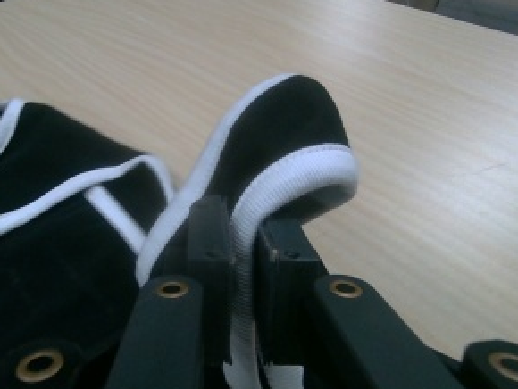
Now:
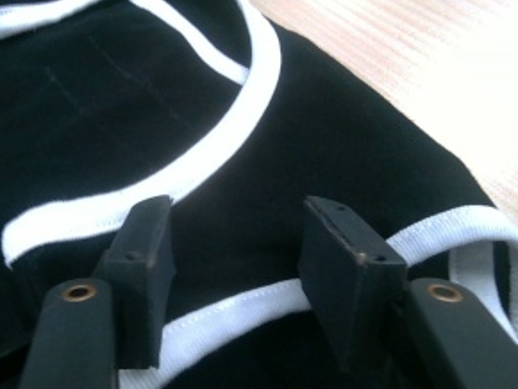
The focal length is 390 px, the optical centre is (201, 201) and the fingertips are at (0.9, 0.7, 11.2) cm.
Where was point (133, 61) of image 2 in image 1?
[81, 260]
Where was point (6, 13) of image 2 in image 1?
out of view
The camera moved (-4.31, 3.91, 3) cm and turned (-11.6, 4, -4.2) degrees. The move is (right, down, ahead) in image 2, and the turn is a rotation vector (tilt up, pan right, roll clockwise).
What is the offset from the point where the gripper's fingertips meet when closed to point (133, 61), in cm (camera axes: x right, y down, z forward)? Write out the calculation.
Match in image 1: (81, 260)
Lens distortion: small
Without the rotation = (81, 260) rotated by (11.6, -4, 4.2) degrees = (50, 171)
Shift in y = 171 − 61 = 110 px
Pixels from centre = 171 − 201 = -30 px
Depth = (focal length × move down − pixels from centre × move ahead) ÷ shift = (390 × 3.91 − (-30) × 3) ÷ 110 = (1524.9 − (-90)) ÷ 110 = 1614.9 ÷ 110 = 14.7 cm
Right of the camera = (x − centre x) × depth ÷ focal length = (133 − 201) × 14.7 ÷ 390 = -2.6 cm
Down from the camera = (y − centre y) × depth ÷ focal length = (61 − 201) × 14.7 ÷ 390 = -5.3 cm
Offset = (right, down, depth) − fingertips = (-2.6, -5.3, 14.7) − (0.9, 0.7, 11.2) = (-3.5, -6.0, 3.5) cm
Between the fingers? no
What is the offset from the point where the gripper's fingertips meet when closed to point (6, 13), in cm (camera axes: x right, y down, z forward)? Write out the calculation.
Match in image 1: out of view, so can't triangulate
Depth by eye ≈ 15.9 cm
Right of the camera = (x − centre x) × depth ÷ focal length = (6 − 201) × 15.9 ÷ 390 = -8.0 cm
Down from the camera = (y − centre y) × depth ÷ focal length = (13 − 201) × 15.9 ÷ 390 = -7.7 cm
Offset = (right, down, depth) − fingertips = (-8.0, -7.7, 15.9) − (0.9, 0.7, 11.2) = (-8.9, -8.4, 4.7) cm
Between the fingers? no
